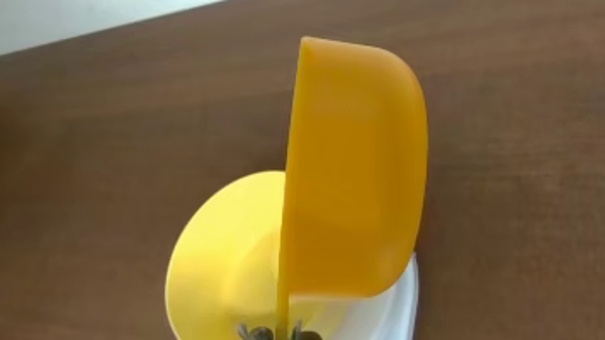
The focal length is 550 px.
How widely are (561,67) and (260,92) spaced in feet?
0.86

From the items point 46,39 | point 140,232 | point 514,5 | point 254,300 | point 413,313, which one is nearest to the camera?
point 413,313

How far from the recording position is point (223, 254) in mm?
370

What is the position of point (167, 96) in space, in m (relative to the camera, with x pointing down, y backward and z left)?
(-0.081, -0.601, 0.148)

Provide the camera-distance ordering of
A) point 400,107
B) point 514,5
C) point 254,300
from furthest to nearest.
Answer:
point 514,5 → point 254,300 → point 400,107

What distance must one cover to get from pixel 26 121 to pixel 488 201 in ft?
2.03

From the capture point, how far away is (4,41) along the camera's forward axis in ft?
2.79

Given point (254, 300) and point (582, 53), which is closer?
point (254, 300)

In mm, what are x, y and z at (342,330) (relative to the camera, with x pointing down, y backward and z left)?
(93, -324, -23)

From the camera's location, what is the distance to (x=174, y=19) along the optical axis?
2.219 feet

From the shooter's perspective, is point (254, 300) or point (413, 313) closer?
point (413, 313)

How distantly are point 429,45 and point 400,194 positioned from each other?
383 millimetres

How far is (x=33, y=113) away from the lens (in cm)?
73.0

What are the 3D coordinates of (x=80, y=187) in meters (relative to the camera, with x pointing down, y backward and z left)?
(0.019, -0.591, 0.239)

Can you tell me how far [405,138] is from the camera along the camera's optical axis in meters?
0.10

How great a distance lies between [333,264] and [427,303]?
10.65 inches

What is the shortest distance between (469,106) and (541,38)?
73 mm

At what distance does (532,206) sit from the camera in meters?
0.35

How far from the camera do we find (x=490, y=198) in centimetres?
36.4

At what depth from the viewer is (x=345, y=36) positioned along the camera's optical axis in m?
0.51

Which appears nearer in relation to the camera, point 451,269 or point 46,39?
point 451,269

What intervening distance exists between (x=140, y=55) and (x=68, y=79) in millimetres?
129

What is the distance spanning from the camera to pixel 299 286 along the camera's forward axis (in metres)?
0.10
